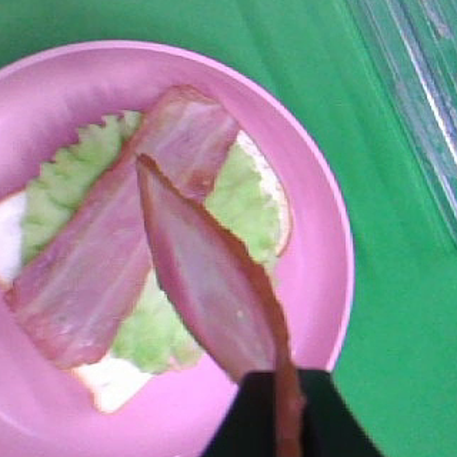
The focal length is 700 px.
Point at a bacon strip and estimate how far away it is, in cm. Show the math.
Location: (73, 294)
Opposite edges: (38, 348), (209, 99)
Span in pixels = sqrt((209 - 38)^2 + (348 - 99)^2) = 302 px
Actual span: about 13.4 cm
Depth = focal length * actual span / span in pixels = 700 * 13.4 / 302 = 31.1 cm
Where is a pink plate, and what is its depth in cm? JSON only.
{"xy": [16, 417], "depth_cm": 30.8}
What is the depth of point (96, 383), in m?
0.311
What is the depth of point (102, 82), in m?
0.330
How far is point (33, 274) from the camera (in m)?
0.299
